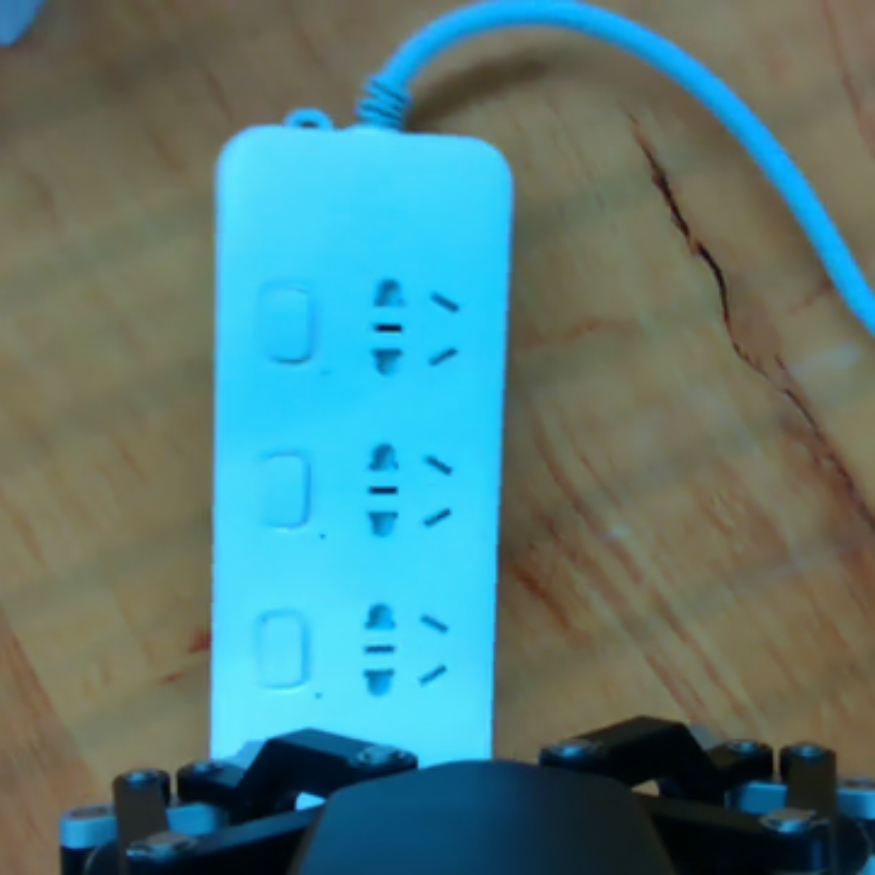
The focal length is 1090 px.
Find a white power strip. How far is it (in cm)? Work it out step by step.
Location: (365, 215)
Edges: (217, 433), (498, 444)
Apparent size = √((498 - 217)² + (444 - 433)²) = 281 px
True size ≈ 7.2 cm
Depth = focal length · true size / apparent size = 1090 · 7.2 / 281 = 27.9 cm
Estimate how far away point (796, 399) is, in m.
0.32
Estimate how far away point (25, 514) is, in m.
0.31
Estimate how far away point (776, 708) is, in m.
0.33
